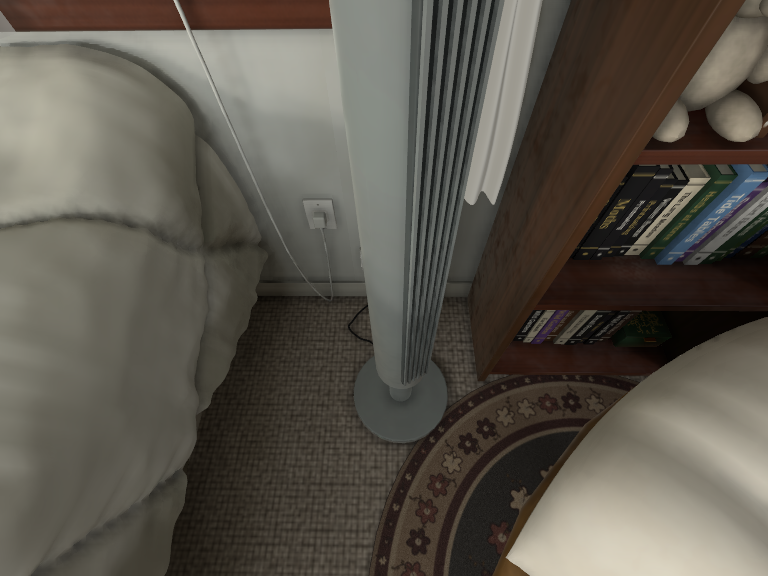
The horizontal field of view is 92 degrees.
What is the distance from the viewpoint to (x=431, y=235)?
38.4 centimetres

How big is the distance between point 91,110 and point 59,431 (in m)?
0.429

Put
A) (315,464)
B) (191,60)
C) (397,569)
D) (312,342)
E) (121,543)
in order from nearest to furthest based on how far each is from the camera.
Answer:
(121,543)
(191,60)
(397,569)
(315,464)
(312,342)

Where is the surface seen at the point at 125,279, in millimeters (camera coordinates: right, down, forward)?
(-341, -11, 487)

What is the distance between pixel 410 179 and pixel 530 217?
420 millimetres

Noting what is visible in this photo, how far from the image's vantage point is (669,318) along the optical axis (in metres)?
1.005

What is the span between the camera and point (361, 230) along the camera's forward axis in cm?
42.4

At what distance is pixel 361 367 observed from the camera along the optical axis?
42.69 inches

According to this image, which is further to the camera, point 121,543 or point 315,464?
point 315,464

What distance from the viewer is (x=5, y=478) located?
0.342m

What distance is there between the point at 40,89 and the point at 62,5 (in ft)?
0.387

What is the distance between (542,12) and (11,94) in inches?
30.13

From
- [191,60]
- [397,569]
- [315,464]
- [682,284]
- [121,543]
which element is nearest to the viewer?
[121,543]

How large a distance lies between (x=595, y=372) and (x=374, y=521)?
2.257 ft

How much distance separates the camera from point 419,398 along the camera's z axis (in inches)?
39.40

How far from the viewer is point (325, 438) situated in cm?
98.2

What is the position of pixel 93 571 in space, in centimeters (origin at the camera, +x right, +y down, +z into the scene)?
(-33.7, 32.9, 42.8)

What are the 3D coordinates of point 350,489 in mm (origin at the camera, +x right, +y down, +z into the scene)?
(-83, 501, 918)

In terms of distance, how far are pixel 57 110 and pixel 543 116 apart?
2.368ft

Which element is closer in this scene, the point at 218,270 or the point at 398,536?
the point at 218,270

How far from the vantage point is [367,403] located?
39.27 inches

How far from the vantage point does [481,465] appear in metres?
0.937

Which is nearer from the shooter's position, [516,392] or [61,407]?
[61,407]
